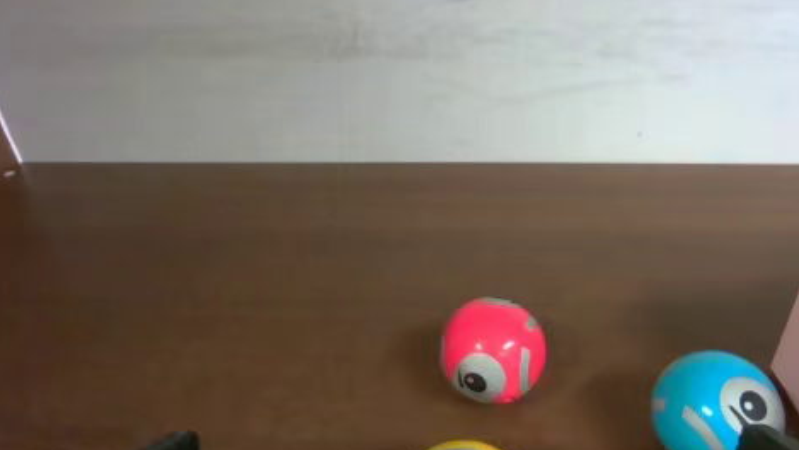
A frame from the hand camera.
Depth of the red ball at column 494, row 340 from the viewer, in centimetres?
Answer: About 29.1 cm from the camera.
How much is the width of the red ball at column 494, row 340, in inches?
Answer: Probably around 2.2 in.
